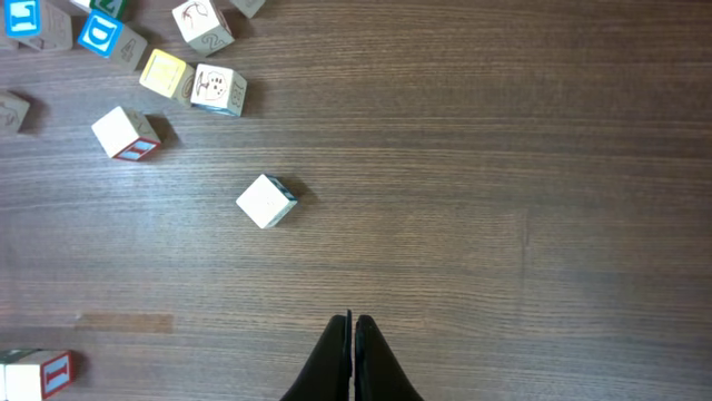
- Checking: how far is pixel (116, 375) from the wood-grain table seen at (523, 167), in metres?
- ~0.383 meters.
- Compute the depth of pixel (620, 115) in camera coordinates. [metres]
- ~0.278 meters.
- Give me the range from the camera to the wood-grain table seen at (523, 167). [metres]
- ~0.283 meters.
- Please report the distance between the lens and pixel (116, 375). [metres]
- ~0.309 meters.
- Estimate the real-world distance between pixel (240, 381) and pixel (292, 21). [metres]
- ~0.303 meters.
- How distant is pixel (317, 297) from pixel (379, 98), in metres?
- ~0.170 meters.
- Please compute the straight-line distance between pixel (620, 115) and pixel (158, 204). [metres]
- ~0.382 meters.
- Please report the distance between the lens and pixel (158, 204). [metres]
- ~0.307 meters.
